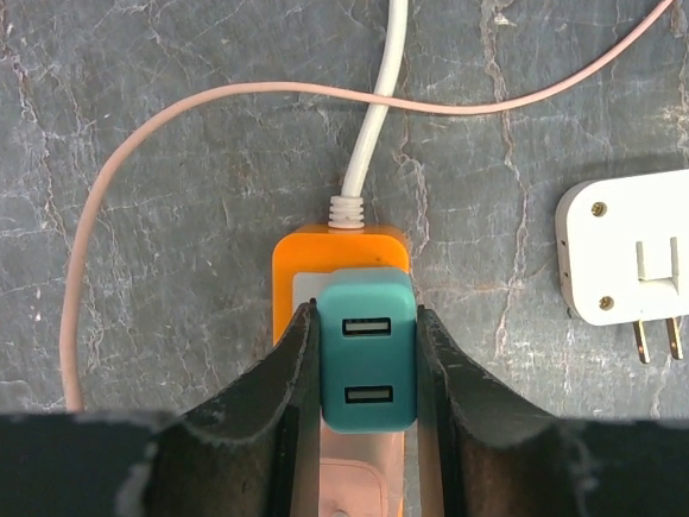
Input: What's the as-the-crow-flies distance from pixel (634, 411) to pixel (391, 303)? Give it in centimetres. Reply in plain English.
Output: About 14.4 cm.
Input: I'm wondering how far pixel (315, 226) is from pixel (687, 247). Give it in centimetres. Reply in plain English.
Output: Estimated: 14.0 cm.
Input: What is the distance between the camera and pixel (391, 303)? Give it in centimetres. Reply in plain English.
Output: 13.4 cm, roughly.
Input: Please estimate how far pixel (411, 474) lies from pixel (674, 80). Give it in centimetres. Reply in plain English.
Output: About 19.4 cm, straight-line.
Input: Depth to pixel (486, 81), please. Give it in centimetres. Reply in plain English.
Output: About 19.6 cm.
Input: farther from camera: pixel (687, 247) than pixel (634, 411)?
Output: No
